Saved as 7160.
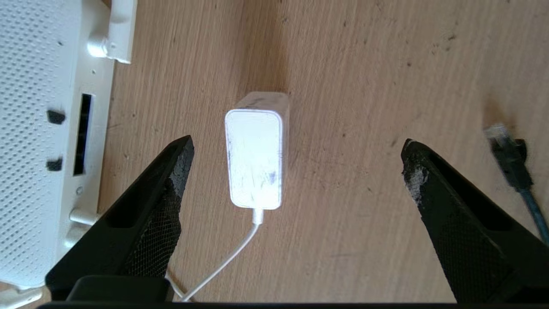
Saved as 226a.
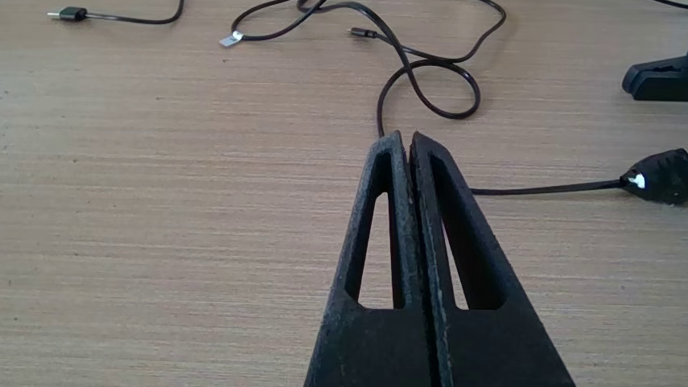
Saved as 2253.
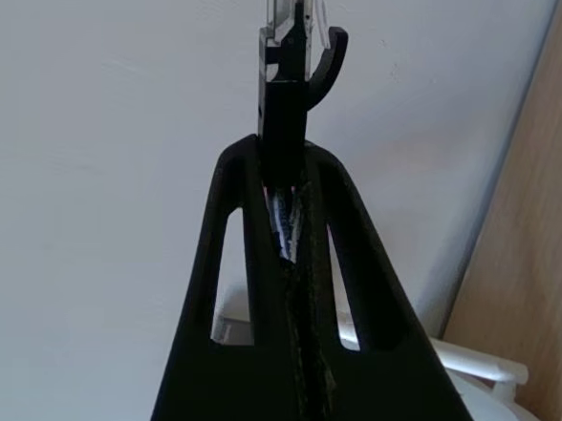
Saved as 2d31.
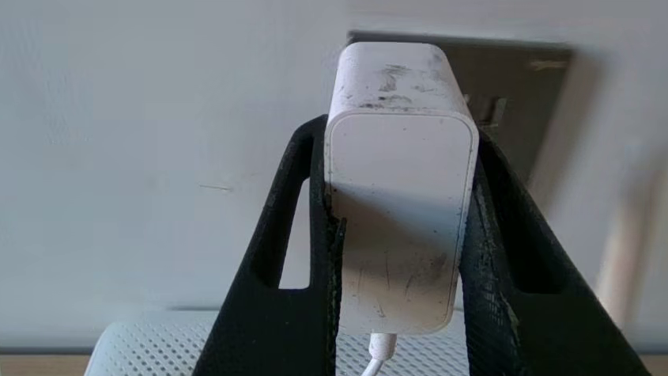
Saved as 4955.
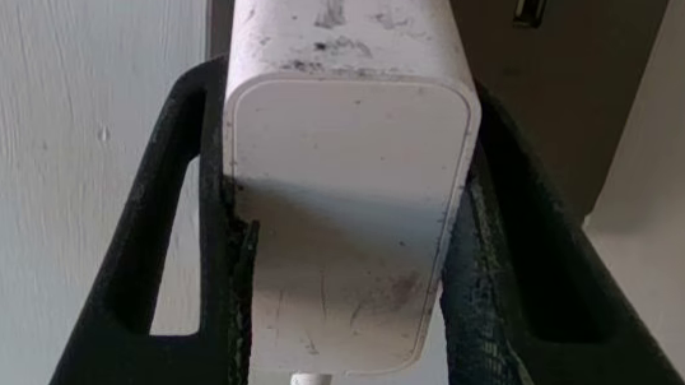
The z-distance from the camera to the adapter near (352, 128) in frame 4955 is 9.9 cm.
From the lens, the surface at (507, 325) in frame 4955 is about 8.5 cm away.
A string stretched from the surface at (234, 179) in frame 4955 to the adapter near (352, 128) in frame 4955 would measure 1.6 cm.
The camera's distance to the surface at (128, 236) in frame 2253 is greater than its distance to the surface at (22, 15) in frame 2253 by 5.7 cm.
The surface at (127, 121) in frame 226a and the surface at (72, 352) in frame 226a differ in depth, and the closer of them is the surface at (72, 352) in frame 226a.
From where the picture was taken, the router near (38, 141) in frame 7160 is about 18.4 cm away.
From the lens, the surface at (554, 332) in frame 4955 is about 9.3 cm away.
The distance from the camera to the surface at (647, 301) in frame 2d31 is 30.2 cm.
